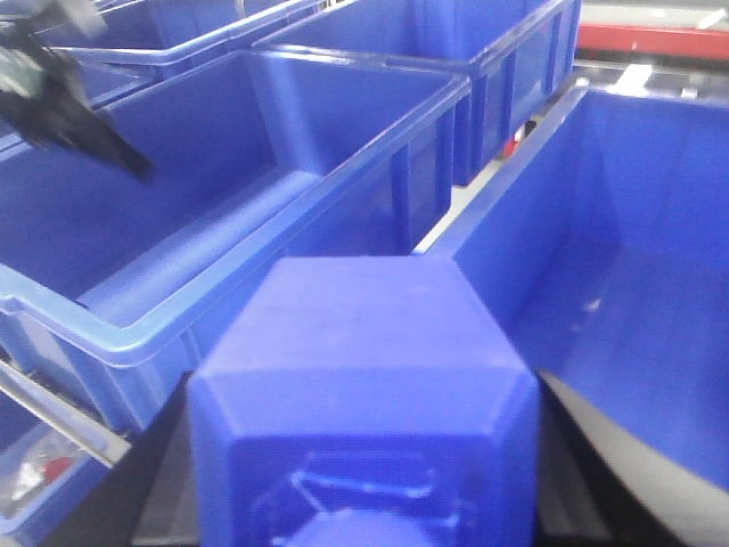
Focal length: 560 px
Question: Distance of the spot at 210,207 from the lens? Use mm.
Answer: 771mm.

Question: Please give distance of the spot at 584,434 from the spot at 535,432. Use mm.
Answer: 11mm.

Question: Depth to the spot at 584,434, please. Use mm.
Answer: 84mm.

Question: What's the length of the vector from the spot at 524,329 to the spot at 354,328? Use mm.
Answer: 475mm.

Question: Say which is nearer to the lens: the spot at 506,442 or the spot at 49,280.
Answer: The spot at 506,442.

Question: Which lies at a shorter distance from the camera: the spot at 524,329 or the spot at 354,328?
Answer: The spot at 354,328.

